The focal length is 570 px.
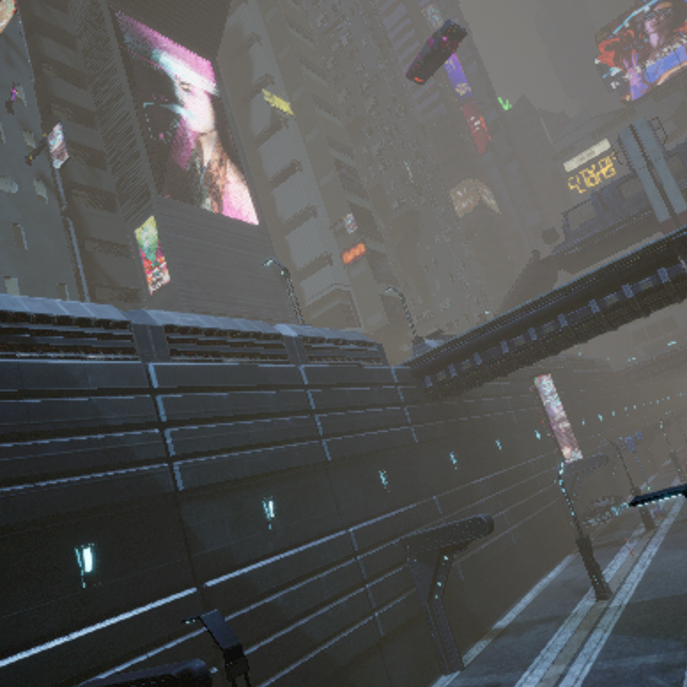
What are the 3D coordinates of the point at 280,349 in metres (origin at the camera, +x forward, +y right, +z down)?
(20.81, -2.15, 0.26)

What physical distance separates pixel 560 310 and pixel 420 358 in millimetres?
6896

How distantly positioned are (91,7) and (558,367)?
42688 mm

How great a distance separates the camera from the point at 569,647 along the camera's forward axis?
691 inches

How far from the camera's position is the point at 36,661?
1106cm

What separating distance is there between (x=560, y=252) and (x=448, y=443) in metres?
26.4

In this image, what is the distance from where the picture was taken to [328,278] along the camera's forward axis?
6312 cm

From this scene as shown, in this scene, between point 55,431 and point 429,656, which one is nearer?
point 55,431

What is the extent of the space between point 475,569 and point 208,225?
2626 cm

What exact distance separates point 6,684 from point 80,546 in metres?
2.80

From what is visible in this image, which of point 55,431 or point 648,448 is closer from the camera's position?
point 55,431

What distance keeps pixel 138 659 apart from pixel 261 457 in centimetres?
630

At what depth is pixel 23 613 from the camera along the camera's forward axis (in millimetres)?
11452

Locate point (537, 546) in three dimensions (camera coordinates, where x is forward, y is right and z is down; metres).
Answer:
(29.54, 10.69, 11.10)

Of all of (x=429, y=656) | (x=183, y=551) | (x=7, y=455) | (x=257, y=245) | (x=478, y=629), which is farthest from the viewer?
(x=257, y=245)

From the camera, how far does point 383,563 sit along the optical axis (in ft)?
63.6

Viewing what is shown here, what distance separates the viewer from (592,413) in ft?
160

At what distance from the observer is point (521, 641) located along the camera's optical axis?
19.8m

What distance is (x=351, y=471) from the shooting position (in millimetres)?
20529

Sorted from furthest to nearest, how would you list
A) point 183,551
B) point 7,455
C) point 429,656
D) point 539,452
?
point 539,452 > point 429,656 > point 183,551 > point 7,455

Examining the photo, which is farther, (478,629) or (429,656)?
(478,629)

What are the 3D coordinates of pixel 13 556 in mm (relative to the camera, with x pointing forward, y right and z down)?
(11762, -6480, 4267)

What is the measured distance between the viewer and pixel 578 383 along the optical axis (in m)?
48.2
